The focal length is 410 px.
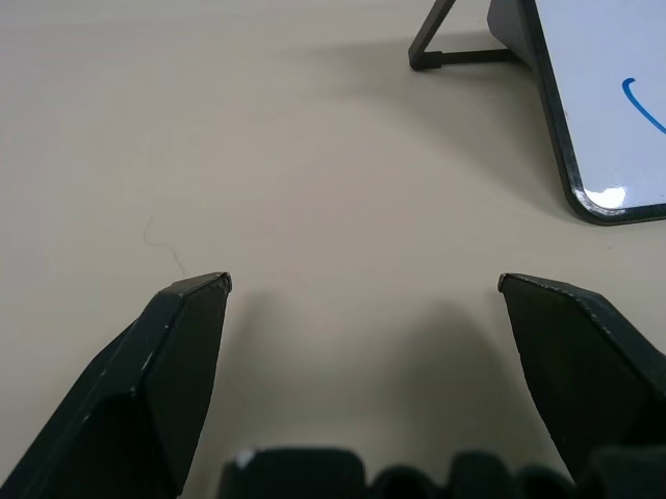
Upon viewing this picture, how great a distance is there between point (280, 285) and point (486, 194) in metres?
0.078

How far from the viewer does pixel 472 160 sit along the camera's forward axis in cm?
15.2

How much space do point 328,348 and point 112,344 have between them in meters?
0.054

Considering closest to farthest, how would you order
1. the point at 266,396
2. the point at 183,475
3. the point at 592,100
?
the point at 183,475, the point at 266,396, the point at 592,100

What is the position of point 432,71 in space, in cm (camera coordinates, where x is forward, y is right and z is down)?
(19.3, 4.7, -8.5)

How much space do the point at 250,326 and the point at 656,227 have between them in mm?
136

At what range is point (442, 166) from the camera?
0.150 metres

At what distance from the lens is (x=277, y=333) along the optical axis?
10.8 centimetres

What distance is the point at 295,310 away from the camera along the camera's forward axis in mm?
112

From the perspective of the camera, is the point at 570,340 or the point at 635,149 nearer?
the point at 570,340

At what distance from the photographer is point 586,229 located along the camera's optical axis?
134 mm

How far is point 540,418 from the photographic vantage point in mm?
88

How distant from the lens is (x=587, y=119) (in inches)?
5.23

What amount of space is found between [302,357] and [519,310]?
0.172 ft

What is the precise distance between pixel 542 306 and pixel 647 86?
0.353 feet

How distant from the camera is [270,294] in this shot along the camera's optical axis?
0.379 ft

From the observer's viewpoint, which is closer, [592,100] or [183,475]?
[183,475]

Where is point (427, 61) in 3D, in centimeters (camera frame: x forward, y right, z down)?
(19.4, 4.5, -9.0)

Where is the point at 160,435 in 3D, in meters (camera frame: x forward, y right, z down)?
(0.061, -0.026, 0.028)

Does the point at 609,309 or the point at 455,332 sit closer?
the point at 609,309

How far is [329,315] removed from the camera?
0.111 metres

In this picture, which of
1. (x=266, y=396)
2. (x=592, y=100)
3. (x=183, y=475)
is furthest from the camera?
(x=592, y=100)
